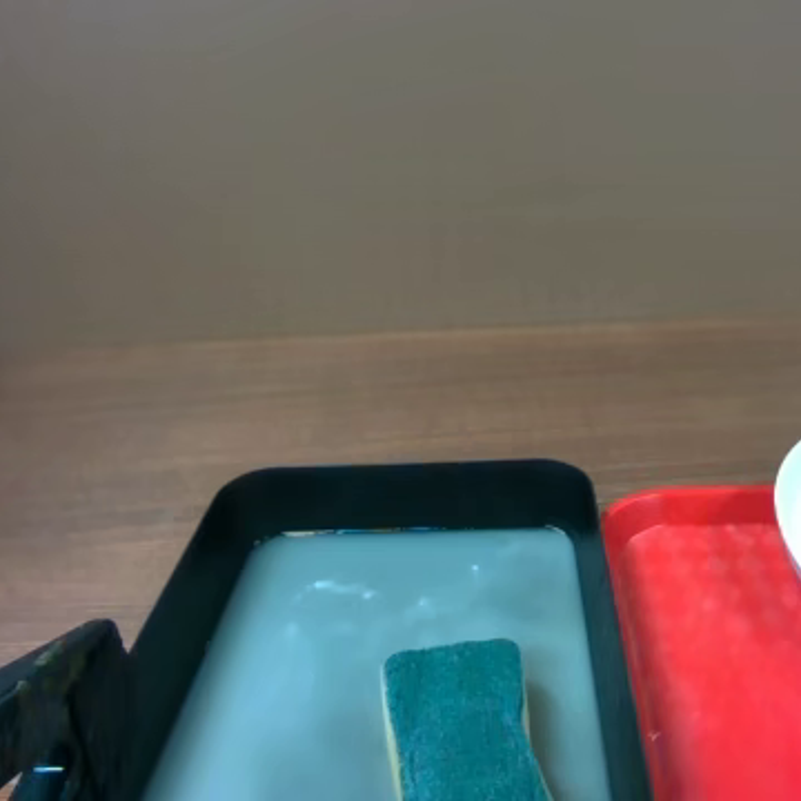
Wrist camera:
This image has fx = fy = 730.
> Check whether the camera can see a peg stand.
no
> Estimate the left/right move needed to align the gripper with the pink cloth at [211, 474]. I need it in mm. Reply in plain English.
I can't tell, because I don't see any pink cloth.
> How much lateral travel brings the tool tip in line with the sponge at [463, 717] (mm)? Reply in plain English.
10 mm to the left, roughly.
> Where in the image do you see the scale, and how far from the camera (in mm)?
No scale in view, so I can't say.
